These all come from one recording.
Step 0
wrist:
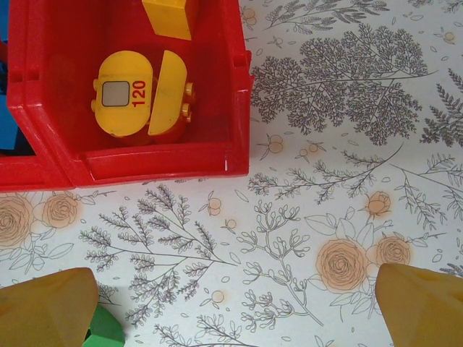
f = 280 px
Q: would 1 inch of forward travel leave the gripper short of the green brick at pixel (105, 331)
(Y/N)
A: Y
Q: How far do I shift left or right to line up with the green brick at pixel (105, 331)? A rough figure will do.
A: That's 3 inches left.
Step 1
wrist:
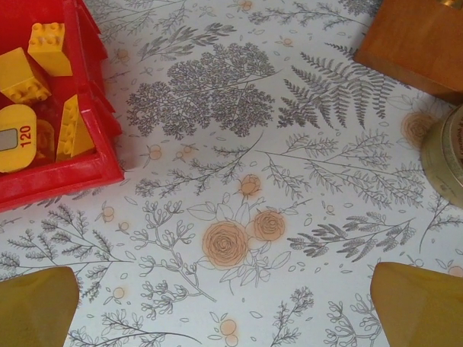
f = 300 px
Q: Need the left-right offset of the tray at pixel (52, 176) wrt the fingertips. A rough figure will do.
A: Close to 5 inches left.
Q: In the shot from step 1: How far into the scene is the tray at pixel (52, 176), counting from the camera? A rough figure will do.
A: Depth: 9 inches.
